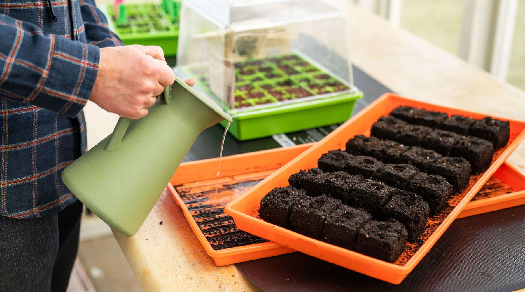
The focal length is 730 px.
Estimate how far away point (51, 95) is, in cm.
93.2
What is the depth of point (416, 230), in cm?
101.8
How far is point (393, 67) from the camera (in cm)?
172.1
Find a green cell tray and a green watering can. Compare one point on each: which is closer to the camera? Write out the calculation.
Green cell tray: at (282, 96), depth ~ 144.6 cm
Green watering can: at (141, 157), depth ~ 97.4 cm
Depths: 97.4 < 144.6
Closer: green watering can
